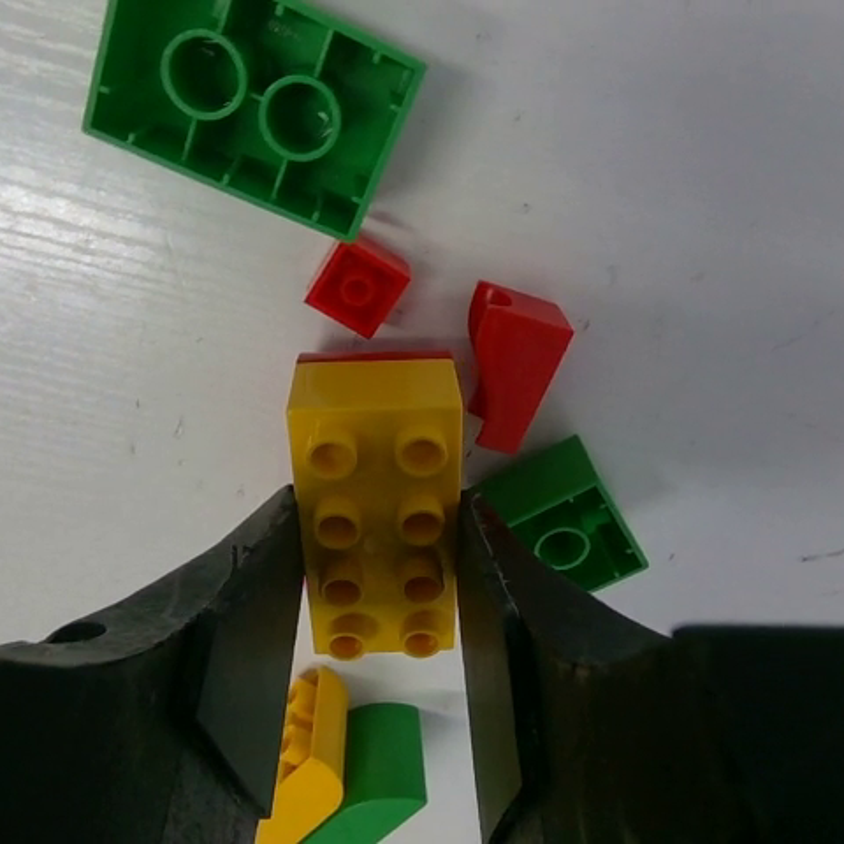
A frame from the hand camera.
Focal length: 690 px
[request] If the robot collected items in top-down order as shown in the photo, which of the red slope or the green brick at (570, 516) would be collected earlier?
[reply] the red slope
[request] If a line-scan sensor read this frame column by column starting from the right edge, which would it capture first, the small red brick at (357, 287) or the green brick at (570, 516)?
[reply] the green brick
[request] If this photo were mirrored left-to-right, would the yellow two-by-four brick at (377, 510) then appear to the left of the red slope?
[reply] no
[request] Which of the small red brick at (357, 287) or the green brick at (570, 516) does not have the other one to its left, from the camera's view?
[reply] the small red brick
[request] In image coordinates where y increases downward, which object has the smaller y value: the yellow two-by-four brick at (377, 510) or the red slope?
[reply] the red slope
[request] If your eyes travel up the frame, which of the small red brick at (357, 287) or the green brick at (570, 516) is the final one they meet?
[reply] the small red brick
